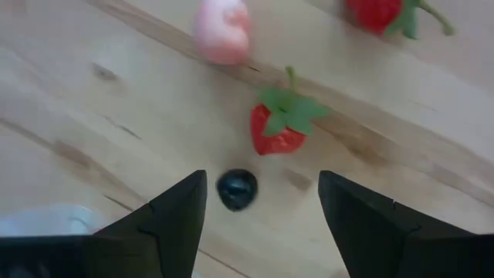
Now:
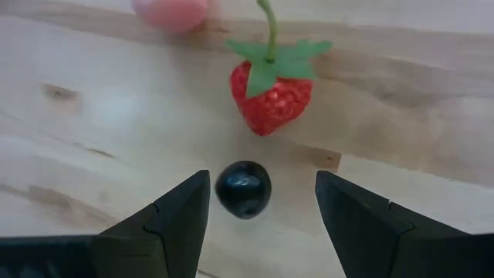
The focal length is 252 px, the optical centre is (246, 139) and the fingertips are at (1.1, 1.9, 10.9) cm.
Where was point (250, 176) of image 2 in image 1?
[244, 182]
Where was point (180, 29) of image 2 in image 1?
[223, 63]
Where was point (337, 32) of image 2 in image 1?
[338, 99]
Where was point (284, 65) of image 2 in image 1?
[293, 118]
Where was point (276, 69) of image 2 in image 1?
[287, 119]
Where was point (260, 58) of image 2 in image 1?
[277, 106]
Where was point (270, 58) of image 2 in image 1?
[284, 109]
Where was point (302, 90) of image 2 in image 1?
[300, 140]
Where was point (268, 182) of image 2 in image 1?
[256, 189]
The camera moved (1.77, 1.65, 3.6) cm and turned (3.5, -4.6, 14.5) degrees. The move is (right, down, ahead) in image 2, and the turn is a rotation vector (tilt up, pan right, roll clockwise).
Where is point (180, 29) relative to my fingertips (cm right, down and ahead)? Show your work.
Match in image 1: (223, 63)
Lens distortion: small
Without the rotation = (223, 63) rotated by (-3.5, 4.6, -14.5) degrees = (227, 85)
Disparity in y = 85 - 29 = 56 px
Pixels from centre = 85 - 139 = -54 px
Depth = (focal length × move down - pixels from centre × move ahead) / disparity = (252 × 1.65 - (-54) × 3.6) / 56 = (415.8 - (-194.4)) / 56 = 610.2 / 56 = 10.9 cm
Right of the camera = (x - centre x) × depth / focal length = (180 - 246) × 10.9 / 252 = -2.9 cm
Down from the camera = (y - centre y) × depth / focal length = (29 - 139) × 10.9 / 252 = -4.8 cm
Offset = (right, down, depth) - fingertips = (-2.9, -4.8, 10.9) - (1.1, 1.9, 10.9) = (-4.0, -6.7, 0.0) cm
Between the fingers? no
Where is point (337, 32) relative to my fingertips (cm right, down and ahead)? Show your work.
Match in image 1: (338, 99)
Lens distortion: small
Without the rotation = (338, 99) rotated by (-3.5, 4.6, -14.5) degrees = (349, 89)
Disparity in y = 89 - 32 = 57 px
Pixels from centre = 89 - 139 = -50 px
Depth = (focal length × move down - pixels from centre × move ahead) / disparity = (252 × 1.65 - (-50) × 3.6) / 57 = (415.8 - (-180)) / 57 = 595.8 / 57 = 10.5 cm
Right of the camera = (x - centre x) × depth / focal length = (337 - 246) × 10.5 / 252 = 3.8 cm
Down from the camera = (y - centre y) × depth / focal length = (32 - 139) × 10.5 / 252 = -4.5 cm
Offset = (right, down, depth) - fingertips = (3.8, -4.5, 10.5) - (1.1, 1.9, 10.9) = (2.7, -6.4, -0.4) cm
Between the fingers? no
